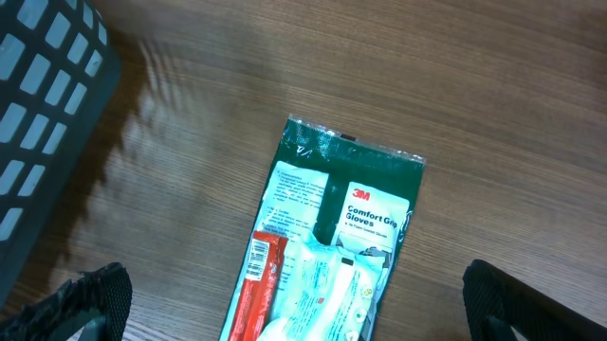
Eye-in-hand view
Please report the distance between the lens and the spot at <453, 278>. 28.8 cm
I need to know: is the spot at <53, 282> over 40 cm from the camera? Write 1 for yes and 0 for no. 0
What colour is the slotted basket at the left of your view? The basket is a dark grey-green.
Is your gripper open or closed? It's open.
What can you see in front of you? A 3M Comfort Grip Gloves package lies on a brown wood-grain surface with a red item and a white-and-teal packet at its lower end, a dark slotted basket at the left, and black gripper fingers at the lower edges.
